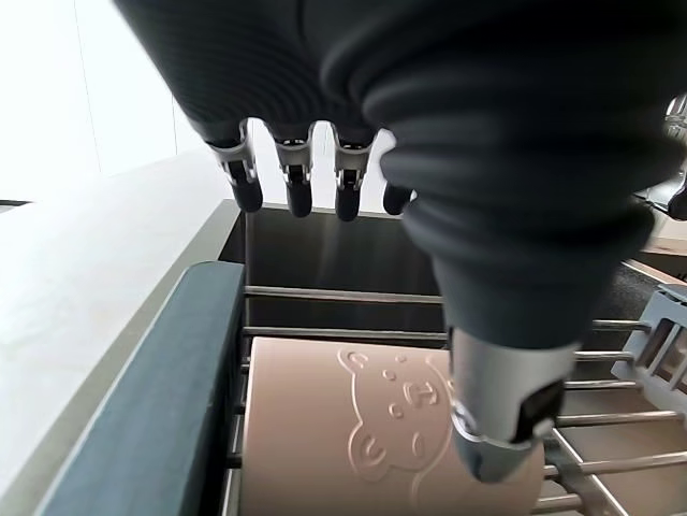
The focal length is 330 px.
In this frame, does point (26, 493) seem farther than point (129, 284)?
No

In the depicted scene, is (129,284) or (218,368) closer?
(218,368)

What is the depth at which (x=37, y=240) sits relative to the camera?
0.791 feet

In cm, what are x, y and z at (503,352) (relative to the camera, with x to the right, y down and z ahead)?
(3.1, 1.5, 6.7)

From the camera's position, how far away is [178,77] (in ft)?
0.250

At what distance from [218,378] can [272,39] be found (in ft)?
0.319

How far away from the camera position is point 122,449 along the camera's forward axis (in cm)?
8.6

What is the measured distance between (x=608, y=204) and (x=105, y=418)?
0.125m

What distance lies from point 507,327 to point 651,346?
326mm

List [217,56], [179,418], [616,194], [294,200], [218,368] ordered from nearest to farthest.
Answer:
1. [616,194]
2. [217,56]
3. [179,418]
4. [218,368]
5. [294,200]

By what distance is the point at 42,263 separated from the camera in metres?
0.211

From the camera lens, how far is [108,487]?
0.077m

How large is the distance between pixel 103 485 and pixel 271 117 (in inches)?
3.89

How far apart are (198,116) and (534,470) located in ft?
0.549

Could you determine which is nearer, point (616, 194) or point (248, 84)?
point (616, 194)

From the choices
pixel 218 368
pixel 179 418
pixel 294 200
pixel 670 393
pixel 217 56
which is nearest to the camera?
pixel 217 56

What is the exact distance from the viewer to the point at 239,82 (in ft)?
0.250

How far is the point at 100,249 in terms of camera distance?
239mm

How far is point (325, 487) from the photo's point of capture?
0.111m

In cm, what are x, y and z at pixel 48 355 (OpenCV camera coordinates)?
(-12.4, 3.1, 13.8)

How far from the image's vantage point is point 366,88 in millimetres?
59

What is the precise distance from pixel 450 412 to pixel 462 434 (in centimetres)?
5.0

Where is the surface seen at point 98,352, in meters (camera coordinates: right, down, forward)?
(-0.106, 0.030, 0.142)
